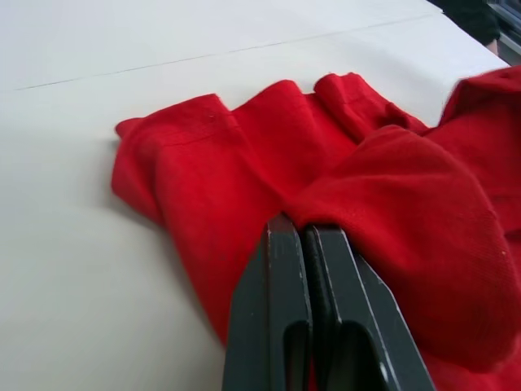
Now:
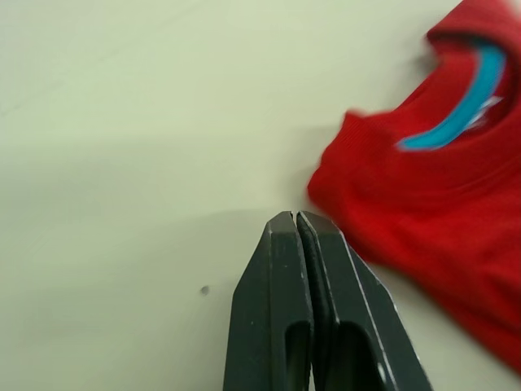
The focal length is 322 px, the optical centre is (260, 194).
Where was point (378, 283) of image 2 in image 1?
on the gripper
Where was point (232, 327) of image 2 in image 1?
on the gripper
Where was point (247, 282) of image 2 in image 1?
on the gripper
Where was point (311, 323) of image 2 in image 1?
on the gripper
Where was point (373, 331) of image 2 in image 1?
on the gripper
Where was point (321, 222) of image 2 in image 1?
on the gripper
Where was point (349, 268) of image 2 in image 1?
on the gripper
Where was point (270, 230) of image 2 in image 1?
on the gripper
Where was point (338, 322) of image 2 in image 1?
on the gripper
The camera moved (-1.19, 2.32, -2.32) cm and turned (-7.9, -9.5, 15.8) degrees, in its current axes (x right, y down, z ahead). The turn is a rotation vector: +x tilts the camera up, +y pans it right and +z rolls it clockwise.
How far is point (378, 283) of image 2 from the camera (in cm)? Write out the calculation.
In image 1: it moves with the camera, so can't triangulate
Depth by eye: about 6.4 cm
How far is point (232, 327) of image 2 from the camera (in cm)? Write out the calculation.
In image 1: it moves with the camera, so can't triangulate
Depth by eye: about 5.7 cm
